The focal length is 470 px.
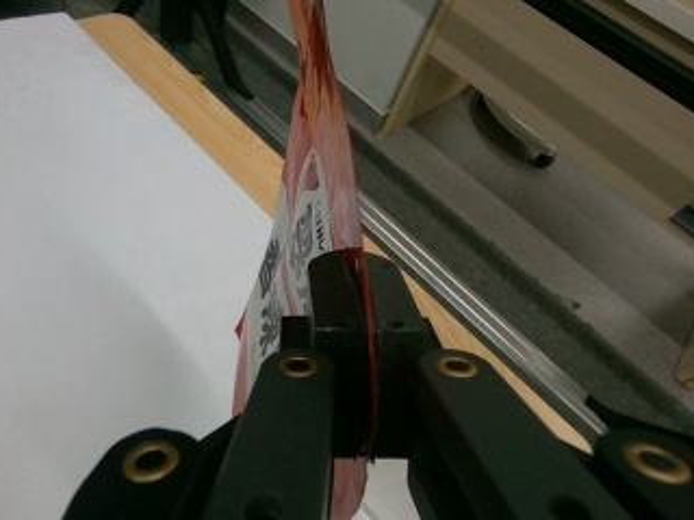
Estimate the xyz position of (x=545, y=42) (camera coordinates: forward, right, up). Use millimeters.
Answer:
(1173, 475, 525)

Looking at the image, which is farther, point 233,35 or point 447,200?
point 233,35

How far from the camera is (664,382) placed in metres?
1.358

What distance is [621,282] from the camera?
5.063ft

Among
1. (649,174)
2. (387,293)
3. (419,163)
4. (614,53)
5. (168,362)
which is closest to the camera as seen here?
(387,293)

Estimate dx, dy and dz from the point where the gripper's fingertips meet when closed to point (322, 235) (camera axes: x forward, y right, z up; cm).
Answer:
(1.2, -0.6, 1.5)

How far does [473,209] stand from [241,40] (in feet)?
3.407

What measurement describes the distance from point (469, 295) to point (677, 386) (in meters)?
0.628

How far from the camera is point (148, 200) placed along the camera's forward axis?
441 millimetres

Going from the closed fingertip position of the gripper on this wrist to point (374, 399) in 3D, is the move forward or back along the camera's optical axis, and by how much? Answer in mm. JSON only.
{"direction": "back", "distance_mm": 32}

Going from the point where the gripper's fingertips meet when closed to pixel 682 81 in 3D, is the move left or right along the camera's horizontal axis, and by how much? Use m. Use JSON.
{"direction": "right", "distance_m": 0.518}

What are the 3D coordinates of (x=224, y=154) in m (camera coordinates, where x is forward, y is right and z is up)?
(0.533, -0.142, 0.121)

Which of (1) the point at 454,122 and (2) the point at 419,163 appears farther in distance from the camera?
(1) the point at 454,122

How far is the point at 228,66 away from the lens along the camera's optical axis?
57.42 inches

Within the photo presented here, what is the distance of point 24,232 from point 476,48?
1226mm

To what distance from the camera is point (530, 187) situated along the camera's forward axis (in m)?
1.685

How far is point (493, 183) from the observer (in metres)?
1.640

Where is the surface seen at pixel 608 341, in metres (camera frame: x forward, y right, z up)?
(1.382, 0.729, -0.229)

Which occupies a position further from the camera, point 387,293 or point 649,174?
point 649,174

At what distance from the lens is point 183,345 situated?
0.372 metres

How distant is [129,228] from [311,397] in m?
0.404

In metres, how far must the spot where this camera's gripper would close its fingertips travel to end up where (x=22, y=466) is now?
0.306

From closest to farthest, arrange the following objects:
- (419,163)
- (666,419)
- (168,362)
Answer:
(168,362)
(666,419)
(419,163)

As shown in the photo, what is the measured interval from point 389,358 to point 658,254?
1910 mm

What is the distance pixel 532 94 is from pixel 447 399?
1.353 meters

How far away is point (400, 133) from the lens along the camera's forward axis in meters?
1.648

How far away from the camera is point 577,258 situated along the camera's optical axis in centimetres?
154.7
